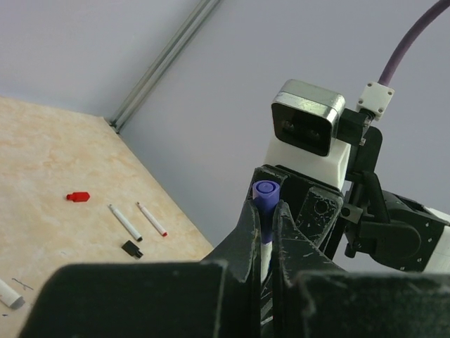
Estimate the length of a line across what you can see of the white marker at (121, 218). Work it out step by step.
Physical size ≈ 8.8 cm
Edges: (109, 204), (141, 241)
Size in pixels = √((141 - 109)² + (241 - 204)²) = 49 px
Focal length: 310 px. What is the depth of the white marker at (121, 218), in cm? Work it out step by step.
Depth = focal length · physical size / size in pixels = 310 · 8.8 / 49 = 55.7 cm
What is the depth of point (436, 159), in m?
0.62
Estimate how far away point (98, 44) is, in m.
0.64
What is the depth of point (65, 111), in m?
0.66
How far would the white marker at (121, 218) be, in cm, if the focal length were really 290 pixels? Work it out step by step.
Depth = focal length · physical size / size in pixels = 290 · 8.8 / 49 = 52.1 cm
